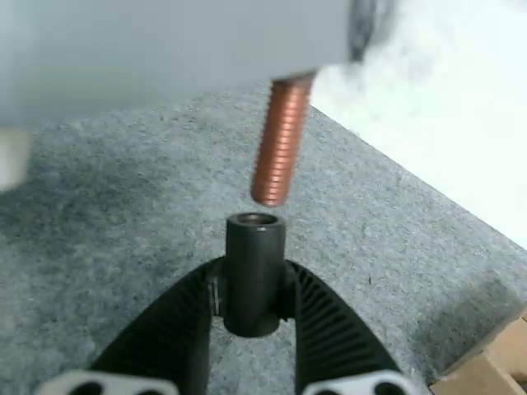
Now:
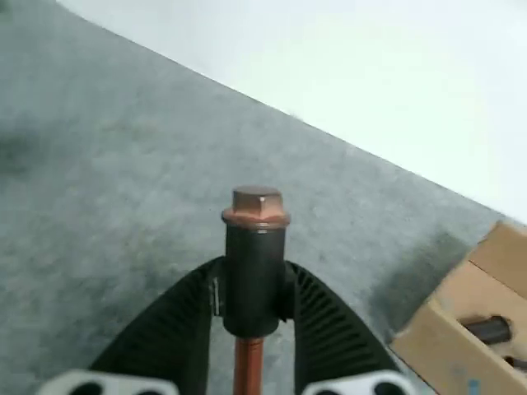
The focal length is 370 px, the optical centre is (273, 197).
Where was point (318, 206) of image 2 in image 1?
[369, 227]
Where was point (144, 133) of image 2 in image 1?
[209, 126]
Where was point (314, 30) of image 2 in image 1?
[391, 51]
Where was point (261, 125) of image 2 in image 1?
[320, 136]
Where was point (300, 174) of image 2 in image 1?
[354, 191]
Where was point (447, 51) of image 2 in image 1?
out of view
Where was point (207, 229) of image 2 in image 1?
hidden
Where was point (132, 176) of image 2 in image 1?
[195, 166]
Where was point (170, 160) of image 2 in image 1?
[231, 156]
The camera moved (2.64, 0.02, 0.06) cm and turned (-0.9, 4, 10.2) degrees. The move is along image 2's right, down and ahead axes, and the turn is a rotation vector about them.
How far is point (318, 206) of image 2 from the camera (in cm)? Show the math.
Same point in image 1: (369, 227)
Lens distortion: small
With the camera's turn undone = (369, 227) rotated by (0.9, -4, -10.2) degrees = (345, 206)
Shift in x = 345 - 318 = 27 px
Pixels from centre = 345 - 273 = 72 px
Depth = (focal length × move right - pixels from centre × move ahead) / shift = (370 × 2.64 - 72 × 0.06) / 27 = (976.8 - 4.32) / 27 = 972.48 / 27 = 36.0 cm
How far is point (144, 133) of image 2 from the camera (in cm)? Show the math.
Same point in image 1: (209, 126)
Lens distortion: small
With the camera's turn undone = (209, 126) rotated by (0.9, -4, -10.2) degrees = (170, 134)
Shift in x = 170 - 144 = 26 px
Pixels from centre = 170 - 273 = -103 px
Depth = (focal length × move right - pixels from centre × move ahead) / shift = (370 × 2.64 - (-103) × 0.06) / 26 = (976.8 - (-6.18)) / 26 = 982.98 / 26 = 37.8 cm
